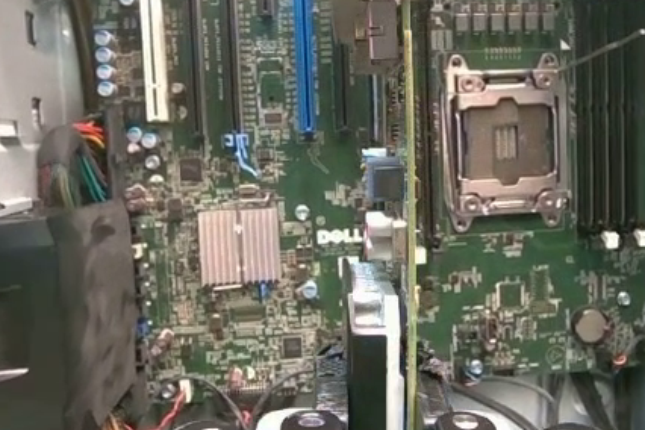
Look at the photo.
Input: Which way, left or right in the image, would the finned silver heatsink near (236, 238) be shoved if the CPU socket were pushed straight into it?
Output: Left
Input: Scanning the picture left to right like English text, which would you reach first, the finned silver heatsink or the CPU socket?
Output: The finned silver heatsink
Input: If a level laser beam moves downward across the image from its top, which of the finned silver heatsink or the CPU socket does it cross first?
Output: The CPU socket
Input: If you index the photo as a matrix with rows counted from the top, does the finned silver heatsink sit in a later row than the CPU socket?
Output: Yes
